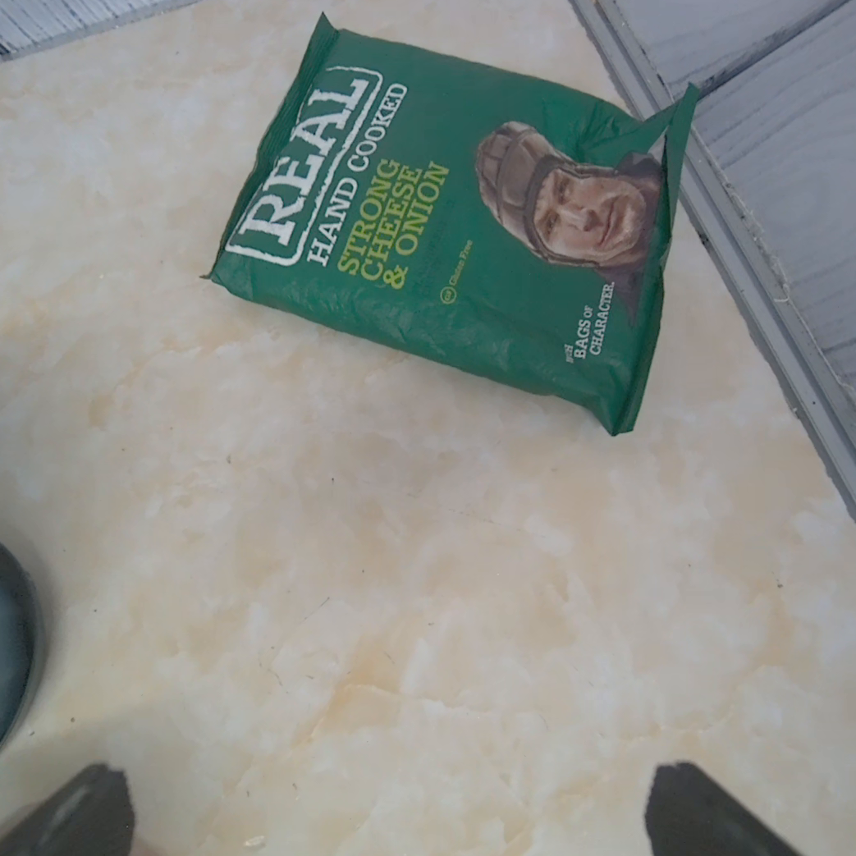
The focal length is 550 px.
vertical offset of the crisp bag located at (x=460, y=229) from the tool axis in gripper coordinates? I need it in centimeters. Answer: Go 5.1 centimeters up.
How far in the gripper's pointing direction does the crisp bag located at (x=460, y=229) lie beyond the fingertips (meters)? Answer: Estimated 0.253 meters.
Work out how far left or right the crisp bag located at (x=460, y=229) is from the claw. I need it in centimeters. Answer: About 3.6 centimeters right, I think.
